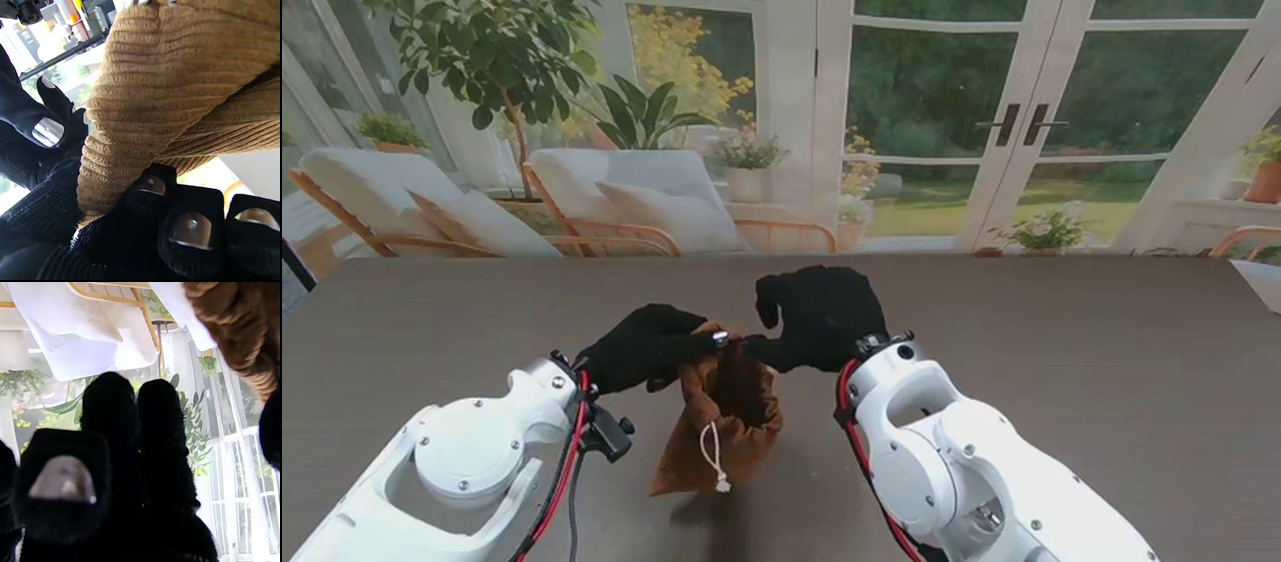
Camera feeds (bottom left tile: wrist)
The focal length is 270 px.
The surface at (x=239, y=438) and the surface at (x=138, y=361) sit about 50.2 centimetres from each other.
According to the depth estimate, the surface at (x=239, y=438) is 96.4 centimetres from the camera.
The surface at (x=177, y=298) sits 72.2 centimetres from the camera.
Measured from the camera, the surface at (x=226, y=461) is 90.8 centimetres away.
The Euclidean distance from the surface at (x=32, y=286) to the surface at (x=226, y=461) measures 73.3 centimetres.
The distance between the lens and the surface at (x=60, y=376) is 48.5 centimetres.
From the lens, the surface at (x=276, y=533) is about 111.0 centimetres away.
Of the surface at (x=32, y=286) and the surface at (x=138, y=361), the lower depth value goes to the surface at (x=32, y=286).
